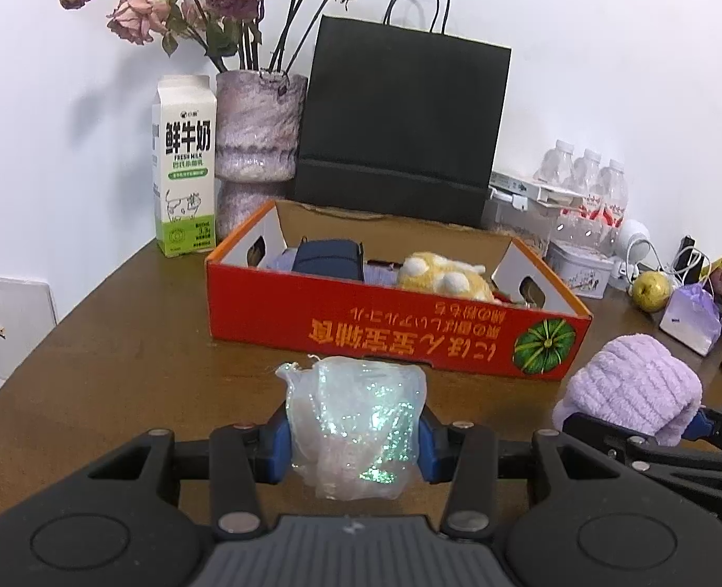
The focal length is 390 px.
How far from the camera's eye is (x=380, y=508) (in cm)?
18.8

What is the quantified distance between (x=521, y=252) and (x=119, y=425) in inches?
18.15

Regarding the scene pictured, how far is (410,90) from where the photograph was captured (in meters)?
0.444

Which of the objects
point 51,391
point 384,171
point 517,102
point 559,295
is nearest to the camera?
point 51,391

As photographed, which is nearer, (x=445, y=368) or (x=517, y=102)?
(x=445, y=368)

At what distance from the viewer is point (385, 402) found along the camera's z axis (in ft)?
0.425

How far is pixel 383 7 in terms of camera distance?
479 mm

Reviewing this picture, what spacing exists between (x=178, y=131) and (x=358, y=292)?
0.309 m

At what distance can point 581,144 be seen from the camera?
1.885 ft

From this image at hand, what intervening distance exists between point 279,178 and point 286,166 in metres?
0.019

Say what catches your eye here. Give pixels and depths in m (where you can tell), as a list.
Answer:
- wooden table (111, 361): 0.266 m
- orange cardboard box (387, 330): 0.304 m
- yellow-white plush toy (443, 277): 0.348 m
- milk carton (183, 168): 0.424 m
- dark blue pouch (328, 258): 0.381 m
- clear iridescent plastic bag (357, 424)

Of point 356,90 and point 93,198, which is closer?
point 356,90

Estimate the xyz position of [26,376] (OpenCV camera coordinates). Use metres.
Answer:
(-0.272, 0.063, 0.225)

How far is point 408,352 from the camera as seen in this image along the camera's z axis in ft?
1.026

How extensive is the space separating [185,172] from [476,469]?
464 millimetres

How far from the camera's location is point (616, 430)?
0.452 ft

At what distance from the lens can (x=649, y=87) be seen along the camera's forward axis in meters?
0.513

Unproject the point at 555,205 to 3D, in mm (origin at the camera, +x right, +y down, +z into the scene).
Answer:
(261, -121, 471)
